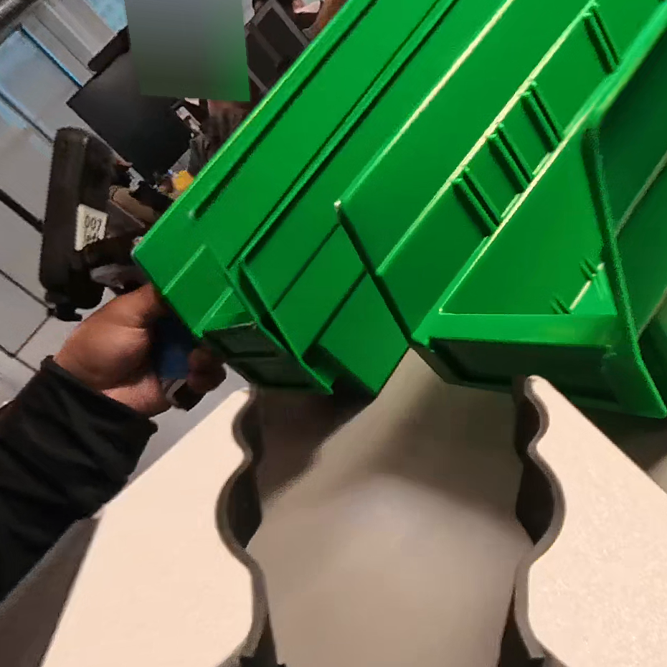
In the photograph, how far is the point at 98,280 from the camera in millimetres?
439

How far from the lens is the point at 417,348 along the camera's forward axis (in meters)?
0.214

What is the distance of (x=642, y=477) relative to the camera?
0.307 feet

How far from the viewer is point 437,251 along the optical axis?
0.219m

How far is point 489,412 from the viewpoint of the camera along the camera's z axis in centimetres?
23.6

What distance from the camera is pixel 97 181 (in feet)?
1.516

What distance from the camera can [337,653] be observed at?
7.80 inches

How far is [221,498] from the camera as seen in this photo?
94 mm

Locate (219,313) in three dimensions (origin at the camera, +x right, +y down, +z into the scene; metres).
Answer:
(-0.067, -0.006, 0.367)

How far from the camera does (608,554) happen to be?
7.7cm
